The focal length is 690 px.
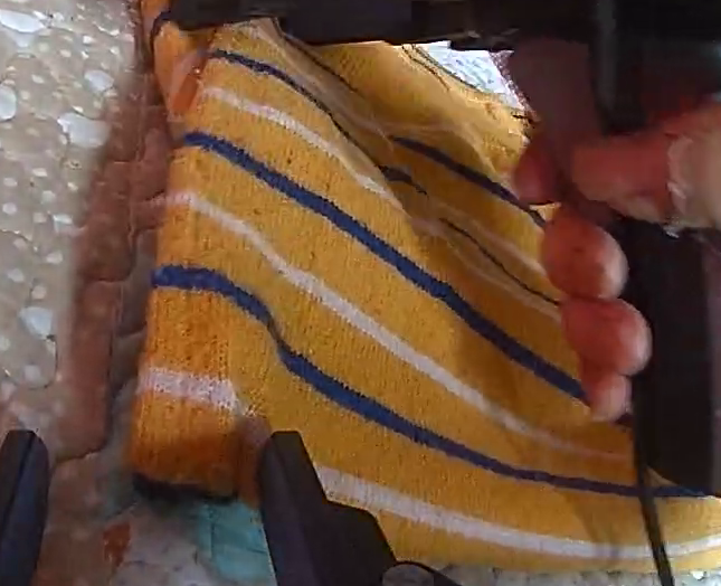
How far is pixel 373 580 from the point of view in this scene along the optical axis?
0.085 metres

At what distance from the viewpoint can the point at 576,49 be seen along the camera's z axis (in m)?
0.149

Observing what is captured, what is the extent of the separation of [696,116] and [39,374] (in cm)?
14.8

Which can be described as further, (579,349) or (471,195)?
(471,195)

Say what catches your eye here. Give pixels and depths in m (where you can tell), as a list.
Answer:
- small yellow sweater [341, 304]: 0.165 m
- black cable [655, 527]

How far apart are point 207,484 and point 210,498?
0.058 feet

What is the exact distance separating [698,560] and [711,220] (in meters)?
0.169

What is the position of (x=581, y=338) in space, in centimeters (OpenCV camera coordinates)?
(5.4, 1.1, 15.8)

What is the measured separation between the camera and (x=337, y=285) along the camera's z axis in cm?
16.7

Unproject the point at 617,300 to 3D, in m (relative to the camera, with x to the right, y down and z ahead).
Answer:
(0.062, 0.002, 0.156)

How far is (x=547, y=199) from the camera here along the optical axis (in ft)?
0.546

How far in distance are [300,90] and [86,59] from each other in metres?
0.070

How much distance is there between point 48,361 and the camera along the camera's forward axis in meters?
0.129

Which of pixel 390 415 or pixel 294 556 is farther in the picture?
pixel 390 415

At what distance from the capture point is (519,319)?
8.61 inches

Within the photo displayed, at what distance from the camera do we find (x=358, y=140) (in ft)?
0.694

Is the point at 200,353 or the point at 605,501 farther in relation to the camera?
the point at 605,501

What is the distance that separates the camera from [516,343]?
0.213 metres
